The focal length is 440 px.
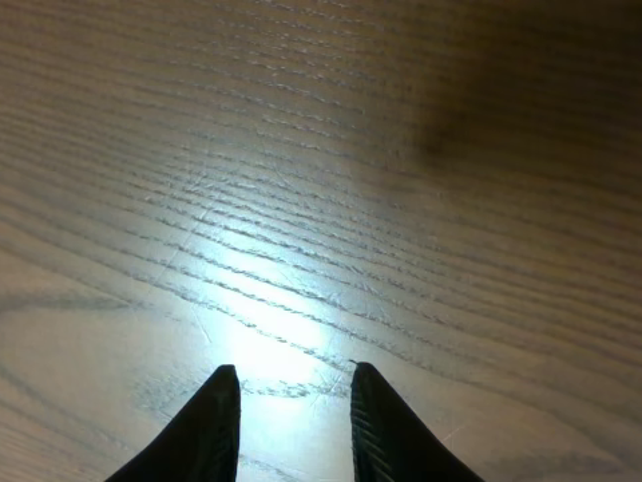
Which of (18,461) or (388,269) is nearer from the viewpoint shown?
(388,269)

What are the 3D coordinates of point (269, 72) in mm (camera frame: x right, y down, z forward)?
(-17, -55, 141)

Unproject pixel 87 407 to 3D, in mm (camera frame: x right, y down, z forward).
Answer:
(-110, 79, 197)

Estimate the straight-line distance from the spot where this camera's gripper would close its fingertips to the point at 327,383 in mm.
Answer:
82

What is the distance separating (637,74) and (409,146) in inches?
2.55

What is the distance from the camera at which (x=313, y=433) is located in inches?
7.15

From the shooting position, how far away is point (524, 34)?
128 millimetres

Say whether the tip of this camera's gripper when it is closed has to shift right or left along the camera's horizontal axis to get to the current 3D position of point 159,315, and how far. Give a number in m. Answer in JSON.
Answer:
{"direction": "left", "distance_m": 0.061}

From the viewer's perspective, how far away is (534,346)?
0.16 m

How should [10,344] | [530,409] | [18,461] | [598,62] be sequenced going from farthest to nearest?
[18,461]
[10,344]
[530,409]
[598,62]

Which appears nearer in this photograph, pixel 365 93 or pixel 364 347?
pixel 365 93

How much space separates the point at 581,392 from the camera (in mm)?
159

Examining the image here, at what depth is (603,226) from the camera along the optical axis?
14.1 centimetres

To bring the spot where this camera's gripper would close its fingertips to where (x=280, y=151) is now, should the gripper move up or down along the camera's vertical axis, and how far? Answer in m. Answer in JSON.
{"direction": "up", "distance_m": 0.065}

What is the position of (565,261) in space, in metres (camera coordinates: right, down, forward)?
(0.079, 0.007, 0.146)

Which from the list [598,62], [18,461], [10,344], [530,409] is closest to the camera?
[598,62]

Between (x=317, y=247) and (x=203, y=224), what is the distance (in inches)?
1.71

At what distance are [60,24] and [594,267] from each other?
19.8 cm

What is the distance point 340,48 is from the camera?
0.14 m

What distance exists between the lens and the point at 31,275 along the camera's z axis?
7.05 inches

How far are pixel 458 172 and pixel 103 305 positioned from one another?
149 mm

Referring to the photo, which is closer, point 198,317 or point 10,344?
point 198,317

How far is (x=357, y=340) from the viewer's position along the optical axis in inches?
6.52

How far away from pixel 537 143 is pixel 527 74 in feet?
0.07

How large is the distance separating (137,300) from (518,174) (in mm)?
149

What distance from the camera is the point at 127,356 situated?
0.606 feet

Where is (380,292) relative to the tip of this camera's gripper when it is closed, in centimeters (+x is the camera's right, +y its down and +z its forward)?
(2.7, -1.6, 6.4)
